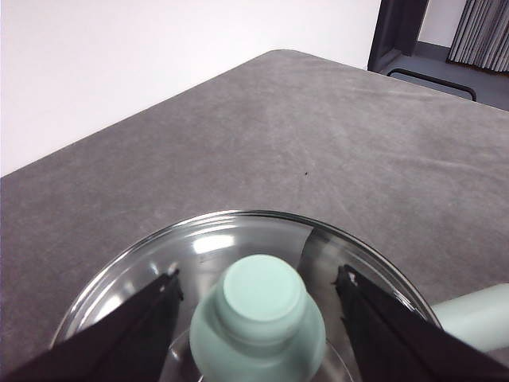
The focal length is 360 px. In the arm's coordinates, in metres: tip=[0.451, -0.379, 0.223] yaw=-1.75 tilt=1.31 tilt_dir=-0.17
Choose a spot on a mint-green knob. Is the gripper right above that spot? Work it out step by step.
Mint-green knob: pixel (258, 315)
Spot straight below the gripper: (263, 278)
Offset right in the picture ≈ -0.002 m
Offset up in the picture ≈ -0.014 m
Picture right, in the arm's axes = (cos(yaw), sin(yaw)) = (cos(-1.75), sin(-1.75)) = (-0.178, -0.984)
Picture up, in the arm's axes = (-sin(yaw), cos(yaw)) = (0.984, -0.178)
Move = offset right × picture right + offset up × picture up = -0.002 × (-0.178, -0.984) + (-0.014) × (0.984, -0.178) = (-0.013, 0.004) m
New position = tip + move = (0.451, -0.379) + (-0.013, 0.004) = (0.438, -0.375) m
Length of the move = √((-0.013)² + 0.004²) = 0.014 m
Lined up (within 0.02 m)? 0.014 < 0.02, so yes
